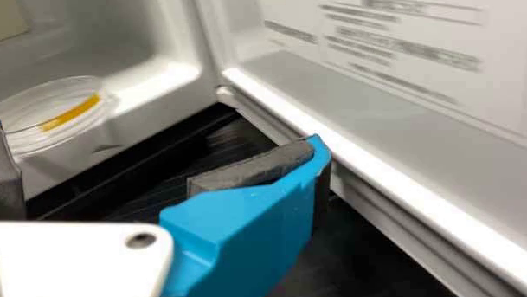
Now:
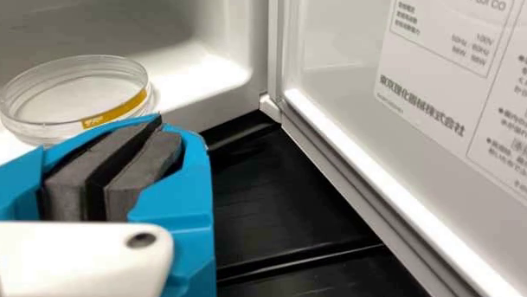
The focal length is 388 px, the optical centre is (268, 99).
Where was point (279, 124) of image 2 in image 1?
[235, 108]
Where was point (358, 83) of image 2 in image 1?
[259, 38]
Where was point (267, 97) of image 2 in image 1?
[222, 88]
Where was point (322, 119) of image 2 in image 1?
[255, 86]
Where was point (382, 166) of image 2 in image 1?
[295, 105]
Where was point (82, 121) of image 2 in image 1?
[39, 123]
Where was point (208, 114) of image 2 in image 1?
[166, 110]
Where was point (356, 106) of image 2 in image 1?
[266, 61]
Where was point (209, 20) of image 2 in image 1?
[161, 32]
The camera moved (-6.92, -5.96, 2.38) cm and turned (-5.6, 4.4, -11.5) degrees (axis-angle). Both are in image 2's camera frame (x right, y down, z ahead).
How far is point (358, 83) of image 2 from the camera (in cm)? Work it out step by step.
Same point in image 1: (259, 38)
Lens distortion: small
With the camera's turn undone = (259, 38) rotated by (5.6, -4.4, 11.5) degrees = (245, -5)
Disparity in x = 245 - 358 = -113 px
Pixels from centre = 245 - 268 = -23 px
Depth = (focal length · move right - pixels from centre · move ahead) / disparity = (388 · (-6.92) - (-23) · 2.38) / (-113) = (-2684.96 - (-54.74)) / (-113) = -2630.22 / (-113) = 23.3 cm
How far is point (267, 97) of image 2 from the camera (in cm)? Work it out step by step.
Same point in image 1: (222, 88)
Lens distortion: small
With the camera's turn undone = (222, 88) rotated by (5.6, -4.4, 11.5) degrees = (198, 37)
Disparity in x = 198 - 267 = -69 px
Pixels from centre = 198 - 268 = -70 px
Depth = (focal length · move right - pixels from centre · move ahead) / disparity = (388 · (-6.92) - (-70) · 2.38) / (-69) = (-2684.96 - (-166.6)) / (-69) = -2518.36 / (-69) = 36.5 cm
